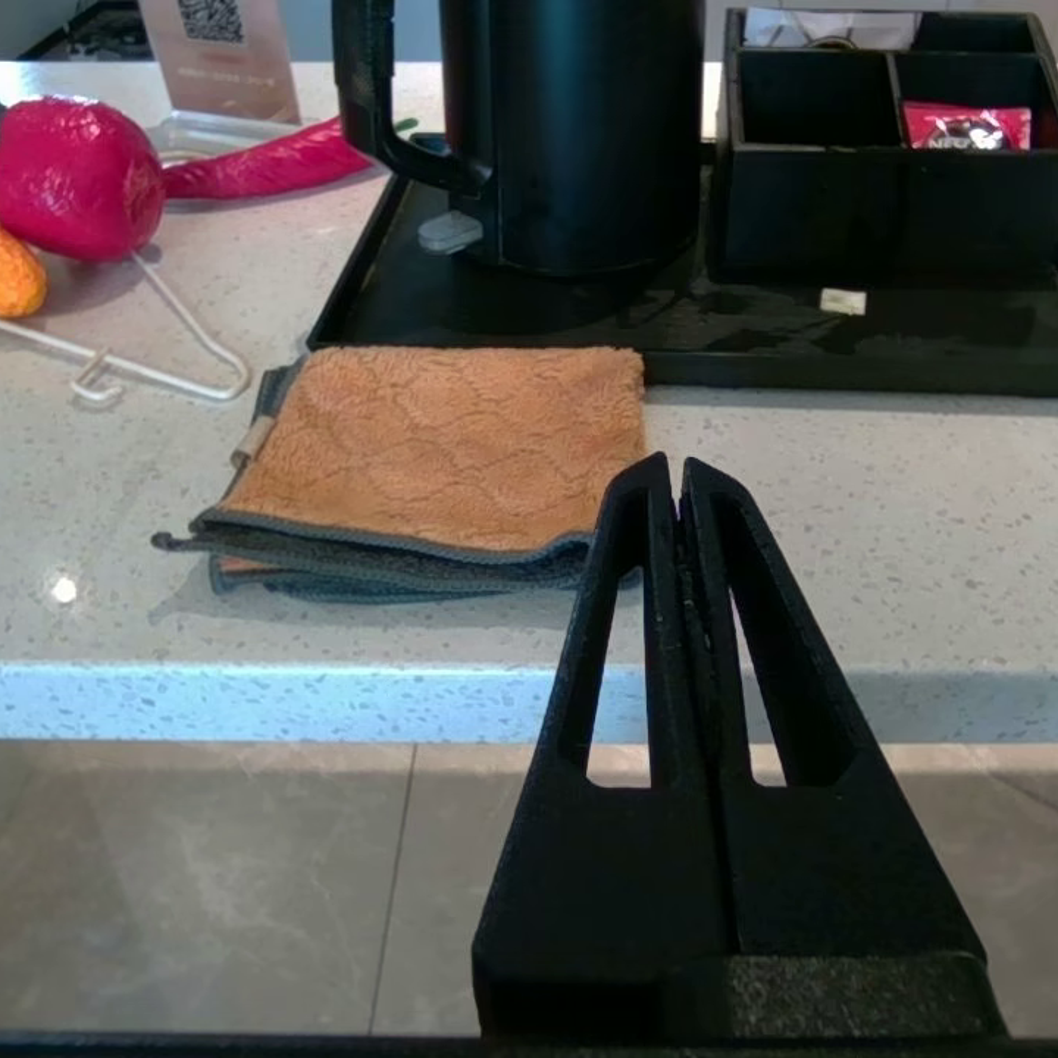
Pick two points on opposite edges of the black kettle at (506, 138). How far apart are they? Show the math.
Real size ≈ 16.6 cm
Opposite edges: (348, 138), (698, 138)
Size in the image = 698 - 348 = 350 px
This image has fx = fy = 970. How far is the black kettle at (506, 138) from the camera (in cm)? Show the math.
Distance from the camera = focal length × real size / size in the image = 970 × 16.6 / 350 = 46.0 cm
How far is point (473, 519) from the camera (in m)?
0.316
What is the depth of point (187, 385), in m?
0.401
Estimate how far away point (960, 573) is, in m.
0.329
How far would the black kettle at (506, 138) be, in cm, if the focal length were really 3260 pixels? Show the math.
Distance from the camera = focal length × real size / size in the image = 3260 × 16.6 / 350 = 154.6 cm
